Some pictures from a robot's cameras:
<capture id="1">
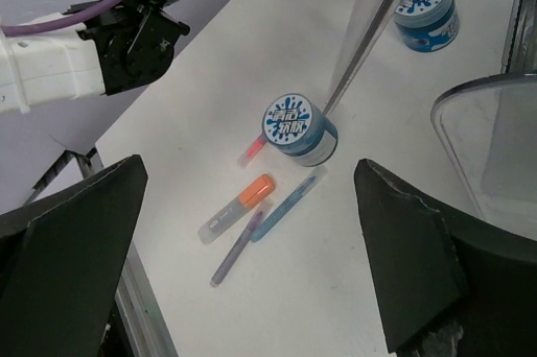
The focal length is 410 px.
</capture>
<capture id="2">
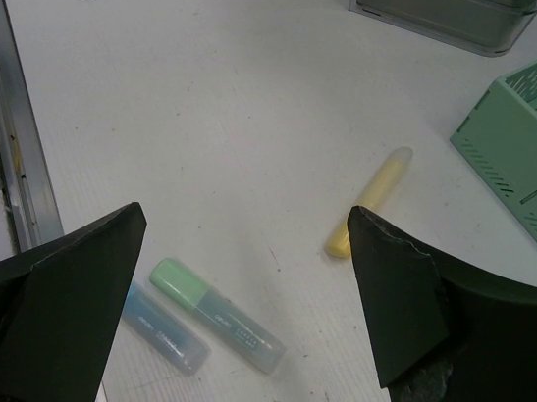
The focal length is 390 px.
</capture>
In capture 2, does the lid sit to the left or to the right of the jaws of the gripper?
Left.
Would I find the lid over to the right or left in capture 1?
Right.
